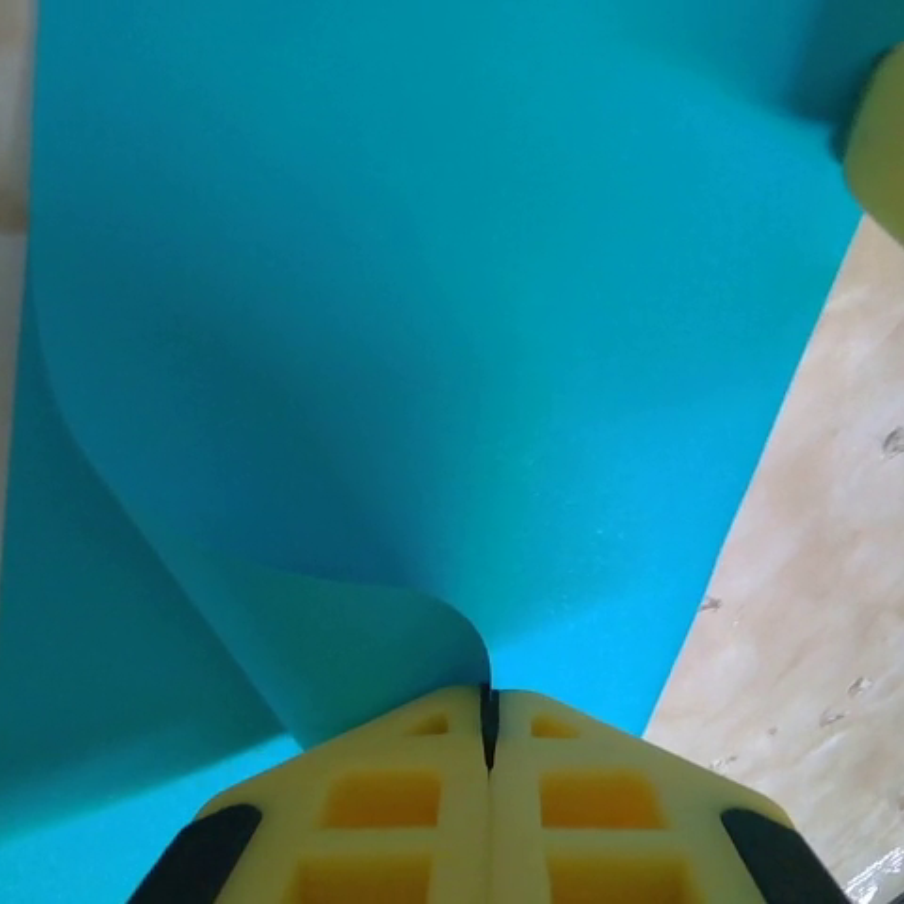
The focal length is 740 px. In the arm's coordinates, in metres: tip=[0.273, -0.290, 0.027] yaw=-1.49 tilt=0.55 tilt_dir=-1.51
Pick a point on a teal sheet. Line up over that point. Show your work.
Teal sheet: at (424, 302)
Spot straight below the gripper: (463, 693)
Offset right in the image: about -0.001 m
Offset up in the image: about 0.051 m
Image right, in the arm's axes = (cos(yaw), sin(yaw)) = (cos(-1.49), sin(-1.49)) = (0.081, -0.997)
Image up, in the arm's axes = (-sin(yaw), cos(yaw)) = (0.997, 0.081)
Move = offset right * image right + offset up * image up = -0.001 * (0.081, -0.997) + 0.051 * (0.997, 0.081) = (0.051, 0.005) m
Goal = tip + move = (0.273, -0.290) + (0.051, 0.005) = (0.324, -0.285) m
Distance to move = sqrt(0.051^2 + 0.005^2) = 0.051 m
Lined up before moving (within 0.02 m)? 0.051 >= 0.02, so no
